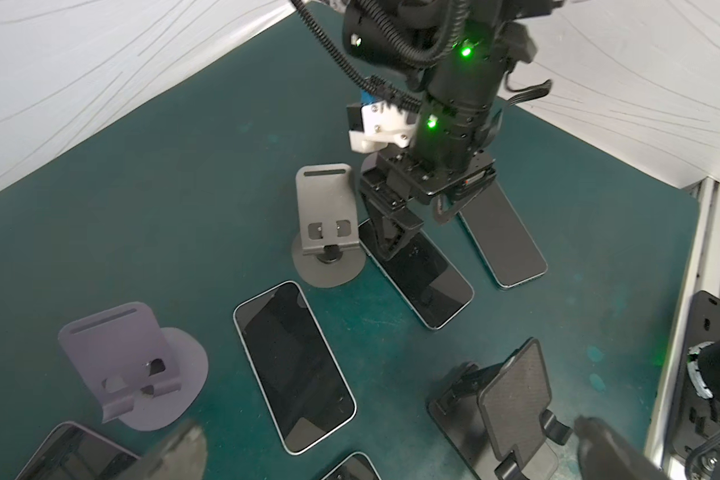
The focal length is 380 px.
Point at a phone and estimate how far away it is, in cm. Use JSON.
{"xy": [300, 377], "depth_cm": 37.2}
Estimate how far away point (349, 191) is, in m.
0.379
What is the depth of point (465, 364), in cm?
39.7
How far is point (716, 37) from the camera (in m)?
0.475
